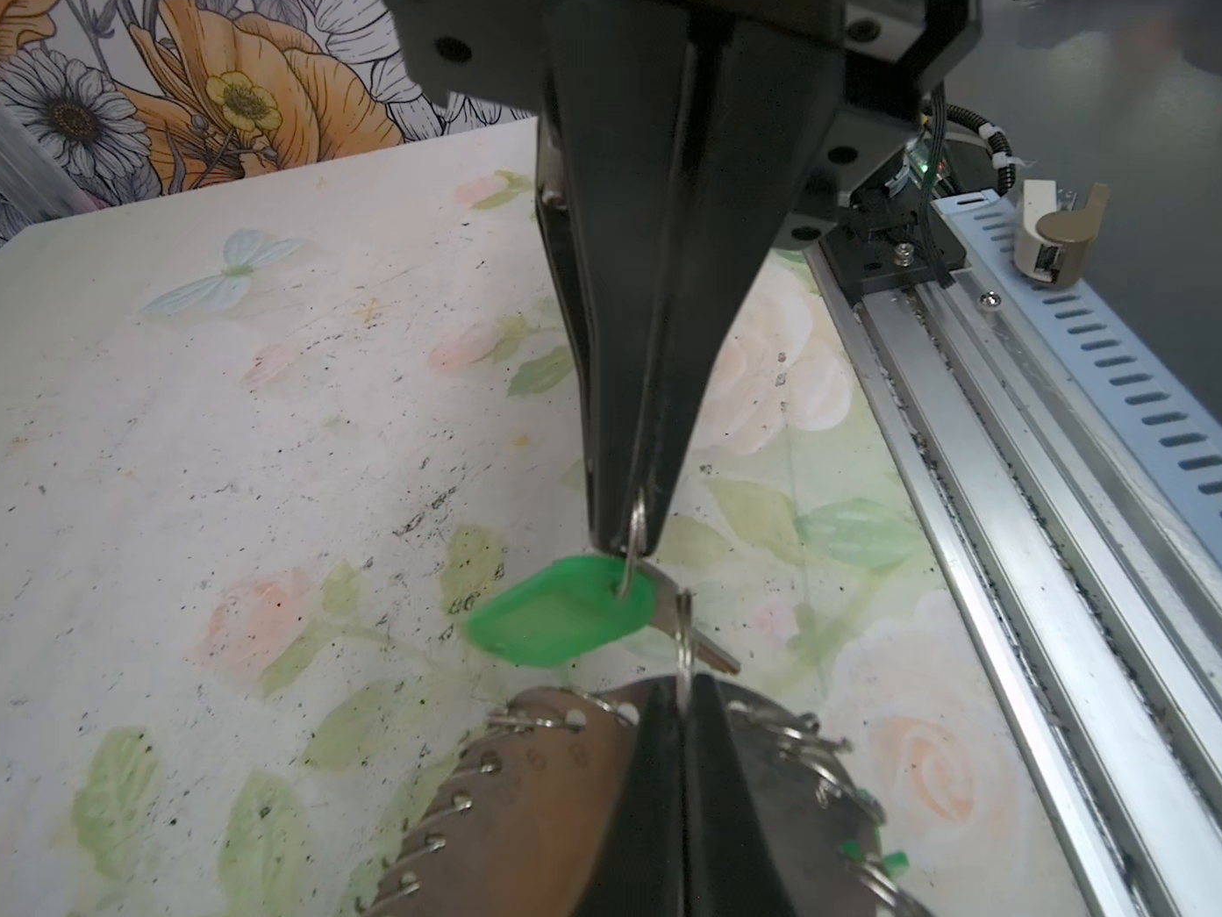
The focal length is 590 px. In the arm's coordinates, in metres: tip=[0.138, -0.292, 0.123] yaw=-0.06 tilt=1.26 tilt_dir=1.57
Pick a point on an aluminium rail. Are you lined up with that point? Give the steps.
Aluminium rail: pixel (1050, 510)
Where the gripper would land if it went straight down: (750, 856)
Error right in the picture ≈ 0.129 m
Error up in the picture ≈ 0.100 m
Picture right, in the arm's axes = (cos(yaw), sin(yaw)) = (cos(-0.06), sin(-0.06)) = (0.998, -0.060)
Picture up, in the arm's axes = (-sin(yaw), cos(yaw)) = (0.060, 0.998)
Move = error right * picture right + error up * picture up = 0.129 * (0.998, -0.060) + 0.100 * (0.060, 0.998) = (0.135, 0.092) m
Target = tip + move = (0.138, -0.292) + (0.135, 0.092) = (0.273, -0.200) m
Distance to move = sqrt(0.135^2 + 0.092^2) = 0.163 m
Lined up (within 0.02 m)? 0.163 >= 0.02, so no
